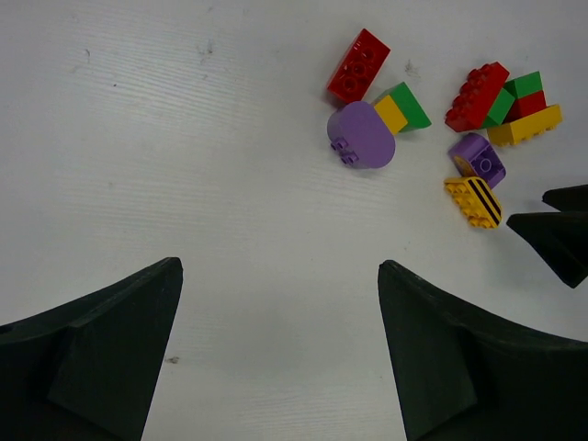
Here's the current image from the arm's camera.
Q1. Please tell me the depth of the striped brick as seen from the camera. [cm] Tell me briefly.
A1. It's roughly 35.0 centimeters from the lens.

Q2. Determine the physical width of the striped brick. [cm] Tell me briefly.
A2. Just about 3.6 centimeters.

